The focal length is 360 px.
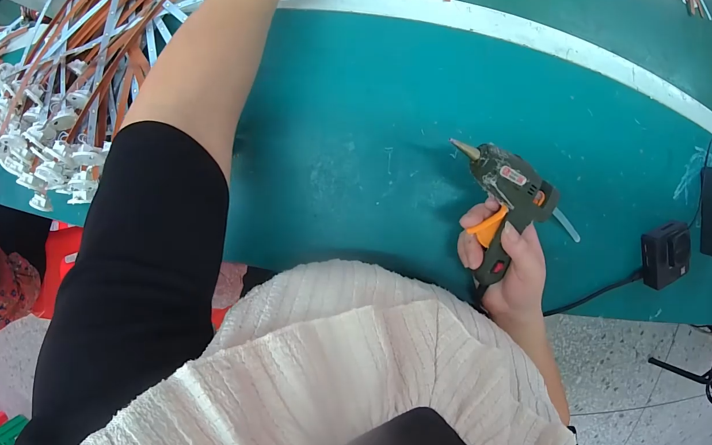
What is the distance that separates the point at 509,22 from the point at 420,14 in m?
0.106

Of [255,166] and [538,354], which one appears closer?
[538,354]

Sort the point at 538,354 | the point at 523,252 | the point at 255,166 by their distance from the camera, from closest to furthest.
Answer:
1. the point at 523,252
2. the point at 538,354
3. the point at 255,166

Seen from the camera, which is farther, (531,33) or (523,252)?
(531,33)

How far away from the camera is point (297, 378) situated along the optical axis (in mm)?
161

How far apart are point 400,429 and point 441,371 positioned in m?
0.059

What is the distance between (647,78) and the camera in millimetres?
327

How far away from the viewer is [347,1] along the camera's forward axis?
345 millimetres

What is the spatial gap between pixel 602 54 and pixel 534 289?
312 mm

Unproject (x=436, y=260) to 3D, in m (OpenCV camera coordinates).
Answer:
(0.087, 0.041, 0.374)

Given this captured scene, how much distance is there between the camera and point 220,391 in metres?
0.129

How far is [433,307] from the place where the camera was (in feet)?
0.885

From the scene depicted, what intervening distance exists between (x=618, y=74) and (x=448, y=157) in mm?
274

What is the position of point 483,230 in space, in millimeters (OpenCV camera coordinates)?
(113, 7, 300)

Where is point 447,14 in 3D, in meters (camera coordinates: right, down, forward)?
(0.107, -0.233, 0.340)

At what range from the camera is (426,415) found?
19.5 centimetres

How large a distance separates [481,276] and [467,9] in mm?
293

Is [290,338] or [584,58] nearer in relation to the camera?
[290,338]

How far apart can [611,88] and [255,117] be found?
0.446 m

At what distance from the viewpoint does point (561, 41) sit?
33.6 cm

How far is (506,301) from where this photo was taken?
32.1 centimetres

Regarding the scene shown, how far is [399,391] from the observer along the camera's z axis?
8.03 inches

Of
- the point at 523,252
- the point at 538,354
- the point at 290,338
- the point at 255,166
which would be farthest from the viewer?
the point at 255,166
